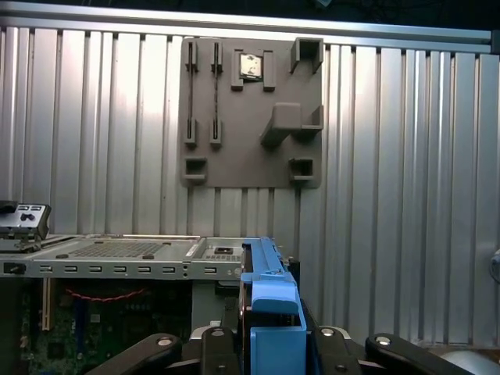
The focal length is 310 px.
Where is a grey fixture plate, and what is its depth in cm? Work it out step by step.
Pixel: (233, 160)
Edge pixels: (250, 186), (251, 39)
Size in pixels = √((251 - 250)² + (186 - 39)²) = 147 px
Physical size ≈ 21.7 cm
Distance = focal length × physical size / size in pixels = 310 × 21.7 / 147 = 45.8 cm
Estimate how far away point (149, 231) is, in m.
0.45
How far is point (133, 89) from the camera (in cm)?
45.5
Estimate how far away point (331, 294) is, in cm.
46.4
